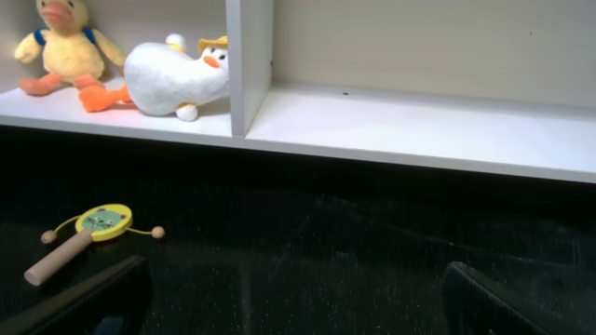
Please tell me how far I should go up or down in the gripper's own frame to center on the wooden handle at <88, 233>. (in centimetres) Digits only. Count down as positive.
11.8

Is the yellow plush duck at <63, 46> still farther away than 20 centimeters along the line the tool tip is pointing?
yes

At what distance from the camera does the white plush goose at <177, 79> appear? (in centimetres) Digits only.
32.0

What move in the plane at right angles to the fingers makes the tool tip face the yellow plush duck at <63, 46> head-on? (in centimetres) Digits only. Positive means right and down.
-29.5, -3.1

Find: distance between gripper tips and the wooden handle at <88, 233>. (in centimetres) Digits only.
28.0

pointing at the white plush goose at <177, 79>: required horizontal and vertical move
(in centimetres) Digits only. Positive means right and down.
-13.0, -0.6

